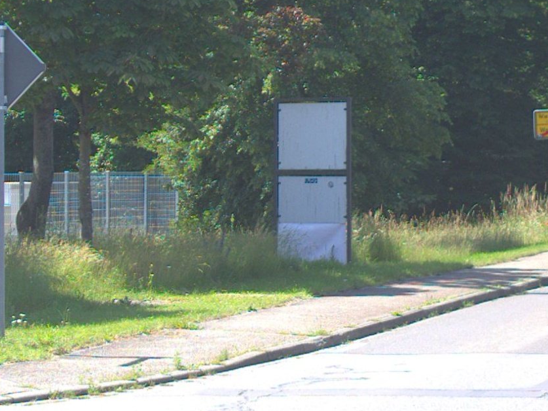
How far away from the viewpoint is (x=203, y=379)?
59.7 ft

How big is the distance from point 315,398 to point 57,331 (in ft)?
17.8

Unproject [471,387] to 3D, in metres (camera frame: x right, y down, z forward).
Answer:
(1.47, 1.35, 16.86)

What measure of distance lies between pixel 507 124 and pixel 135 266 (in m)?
47.1

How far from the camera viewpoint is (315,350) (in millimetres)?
20615

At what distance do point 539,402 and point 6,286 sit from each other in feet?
33.6

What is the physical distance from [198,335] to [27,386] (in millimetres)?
4356

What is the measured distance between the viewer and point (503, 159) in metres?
74.0

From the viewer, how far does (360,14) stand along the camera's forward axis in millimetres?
48500

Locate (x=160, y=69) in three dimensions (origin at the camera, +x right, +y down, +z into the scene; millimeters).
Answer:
(-1465, -1742, 28923)

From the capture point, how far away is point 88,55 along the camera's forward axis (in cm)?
3018

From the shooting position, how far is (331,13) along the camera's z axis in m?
48.2

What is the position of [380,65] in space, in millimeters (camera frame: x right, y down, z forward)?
(2467, -3239, 52487)

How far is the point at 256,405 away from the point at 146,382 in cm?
188

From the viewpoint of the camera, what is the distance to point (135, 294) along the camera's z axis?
89.2 ft

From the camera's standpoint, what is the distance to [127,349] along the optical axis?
1994 cm

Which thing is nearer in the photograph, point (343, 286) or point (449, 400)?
point (449, 400)

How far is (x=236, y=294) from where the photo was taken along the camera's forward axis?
26.8 metres

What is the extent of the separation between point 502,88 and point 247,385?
188ft
